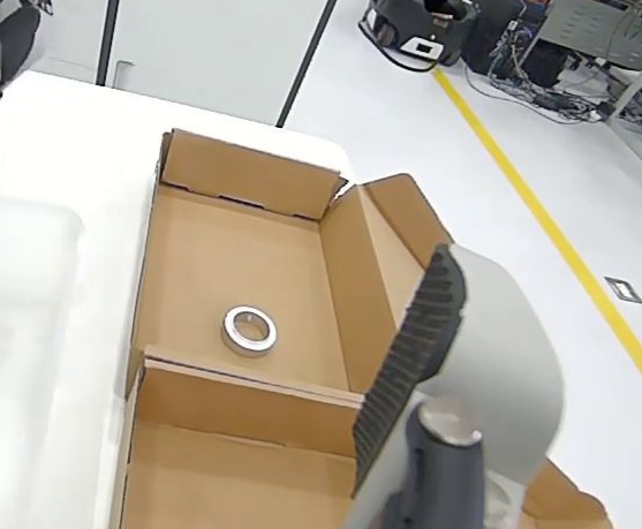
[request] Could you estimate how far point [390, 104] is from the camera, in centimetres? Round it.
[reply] 312 centimetres
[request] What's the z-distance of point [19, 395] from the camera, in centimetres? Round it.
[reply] 38 centimetres
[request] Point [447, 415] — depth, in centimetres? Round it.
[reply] 9 centimetres
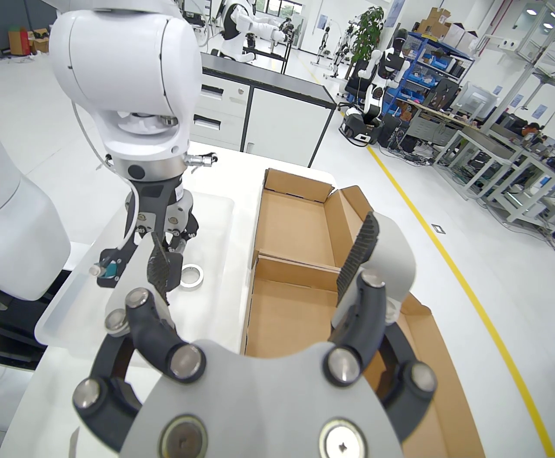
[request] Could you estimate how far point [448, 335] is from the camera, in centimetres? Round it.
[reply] 129 centimetres
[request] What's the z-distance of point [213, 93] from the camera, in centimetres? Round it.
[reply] 93 centimetres
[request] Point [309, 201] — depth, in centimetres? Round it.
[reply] 66 centimetres
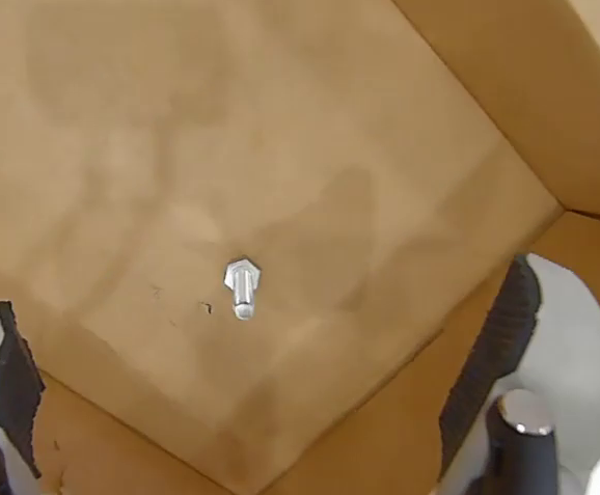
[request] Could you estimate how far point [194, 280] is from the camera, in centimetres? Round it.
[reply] 20 centimetres
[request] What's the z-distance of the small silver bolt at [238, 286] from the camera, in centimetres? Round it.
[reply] 20 centimetres
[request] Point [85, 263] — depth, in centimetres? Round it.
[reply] 19 centimetres
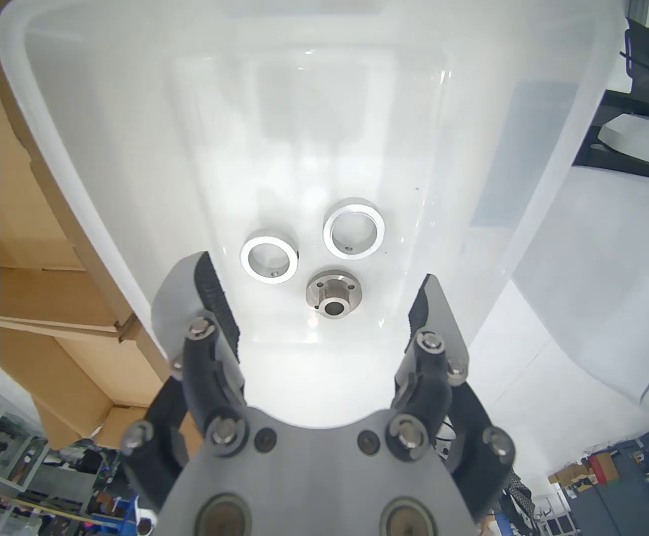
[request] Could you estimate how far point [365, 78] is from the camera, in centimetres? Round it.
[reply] 14 centimetres
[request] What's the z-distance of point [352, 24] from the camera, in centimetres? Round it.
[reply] 13 centimetres
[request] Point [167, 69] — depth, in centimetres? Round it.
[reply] 14 centimetres
